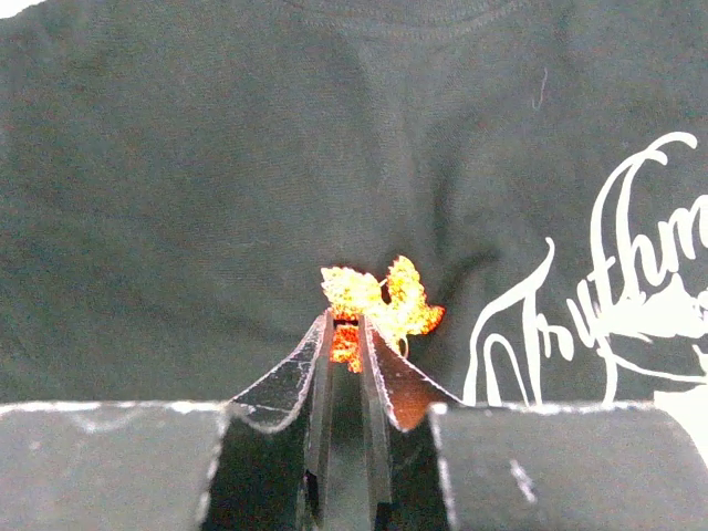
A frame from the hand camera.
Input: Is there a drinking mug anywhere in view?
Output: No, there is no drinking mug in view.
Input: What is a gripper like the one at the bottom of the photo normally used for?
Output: Grasping and picking up objects.
Input: Before grasping the brooch seen at (382, 299), should you move the gripper right? Write 1 for yes and 0 for no.
Output: 1
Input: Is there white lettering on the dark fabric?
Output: Yes, there is white script-style lettering on the right side of the fabric.
